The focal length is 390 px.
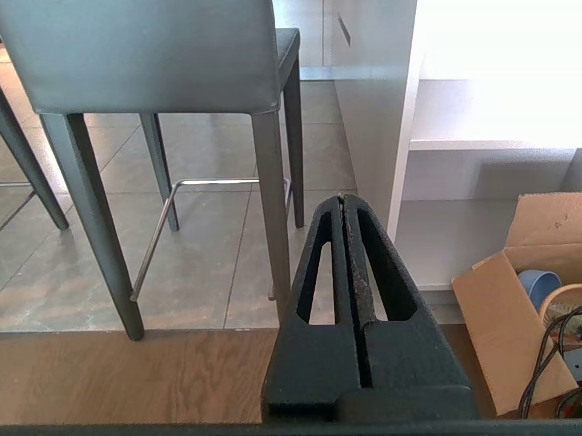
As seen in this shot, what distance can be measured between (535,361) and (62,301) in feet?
3.54

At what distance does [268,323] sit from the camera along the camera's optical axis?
95.3 cm

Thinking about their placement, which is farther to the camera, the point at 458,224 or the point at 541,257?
the point at 458,224

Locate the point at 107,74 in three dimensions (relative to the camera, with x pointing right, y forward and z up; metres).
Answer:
(-0.266, 0.584, 0.209)

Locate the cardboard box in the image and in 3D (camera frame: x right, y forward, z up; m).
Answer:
(563, 267), at (0.590, 0.811, -0.107)

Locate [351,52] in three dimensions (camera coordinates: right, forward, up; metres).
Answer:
(0.210, 1.342, 0.569)

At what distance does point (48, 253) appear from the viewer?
3.942 ft

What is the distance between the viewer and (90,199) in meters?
0.72

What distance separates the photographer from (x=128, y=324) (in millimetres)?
901

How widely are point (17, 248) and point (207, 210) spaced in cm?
57.3

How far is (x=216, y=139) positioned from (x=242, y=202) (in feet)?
1.77

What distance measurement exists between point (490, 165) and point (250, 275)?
2.401 ft

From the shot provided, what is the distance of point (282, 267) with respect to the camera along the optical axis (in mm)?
784

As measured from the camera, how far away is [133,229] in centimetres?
128.6

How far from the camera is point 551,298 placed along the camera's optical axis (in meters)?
0.70

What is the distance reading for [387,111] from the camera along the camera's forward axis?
76.0cm

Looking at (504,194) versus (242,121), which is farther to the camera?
(242,121)

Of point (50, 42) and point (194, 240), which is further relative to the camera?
point (194, 240)
